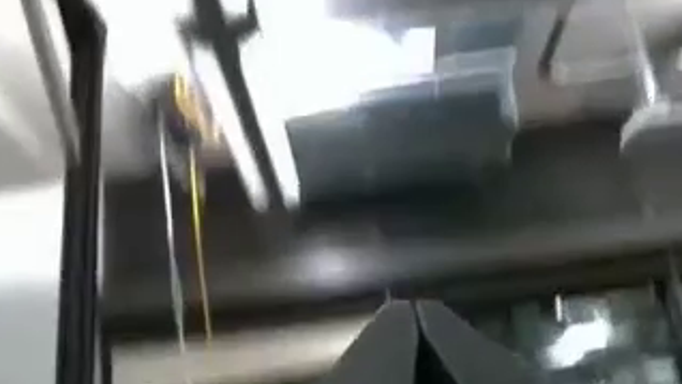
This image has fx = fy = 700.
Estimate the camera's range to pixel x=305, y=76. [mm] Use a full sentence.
The estimated depth of pixel x=305, y=76 from the camera is 2924 mm.

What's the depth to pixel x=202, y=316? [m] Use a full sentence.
In this image, the depth of pixel x=202, y=316 is roughly 3.786 m.

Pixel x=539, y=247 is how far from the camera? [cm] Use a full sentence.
Pixel x=539, y=247 appears at a camera distance of 370.6 cm.

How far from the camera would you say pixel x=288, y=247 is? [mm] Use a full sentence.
The range from the camera to pixel x=288, y=247 is 3842 mm.

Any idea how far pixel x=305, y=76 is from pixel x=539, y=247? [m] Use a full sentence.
Pixel x=305, y=76 and pixel x=539, y=247 are 1.642 m apart.

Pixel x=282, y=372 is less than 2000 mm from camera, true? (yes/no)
no

